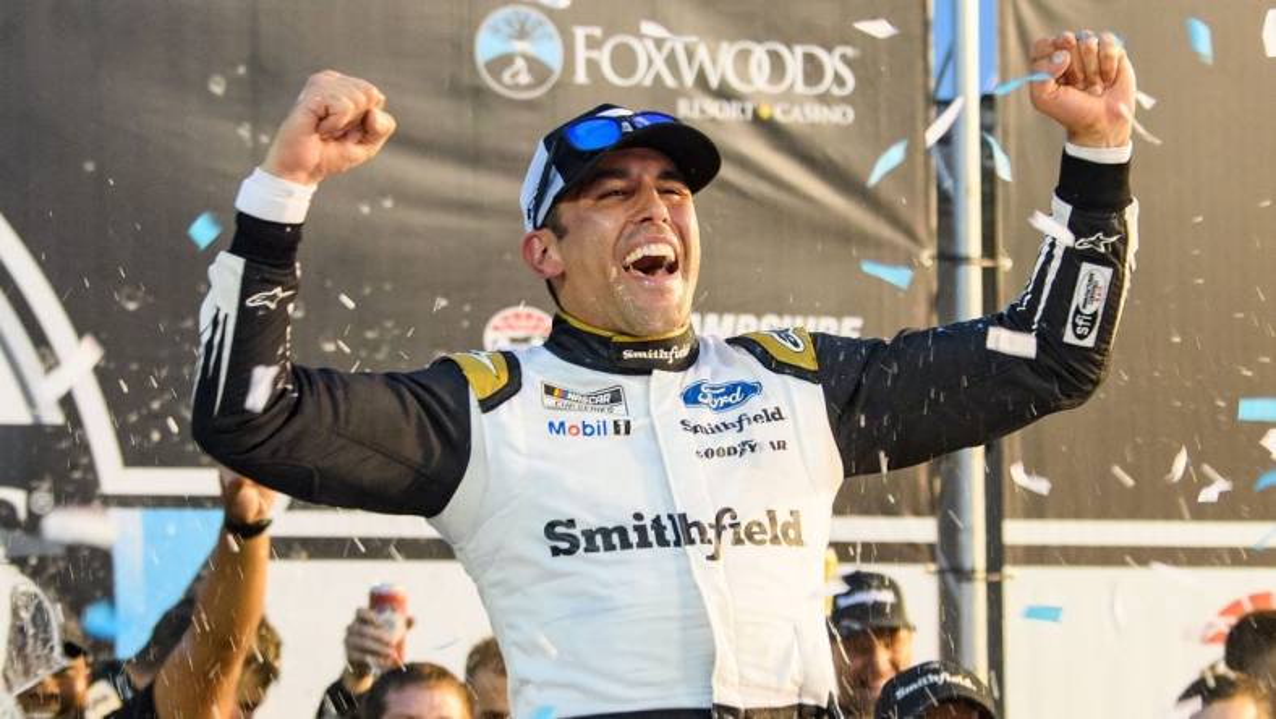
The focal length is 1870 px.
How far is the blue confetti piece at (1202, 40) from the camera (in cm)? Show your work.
Opposite edges: (1196, 18), (1204, 63)
Actual size ≈ 13.4 cm
Size in the image = √((1204 − 1196)² + (63 − 18)²) = 46 px
Depth = focal length × actual size / size in the image = 1870 × 13.4 / 46 = 544.7 cm
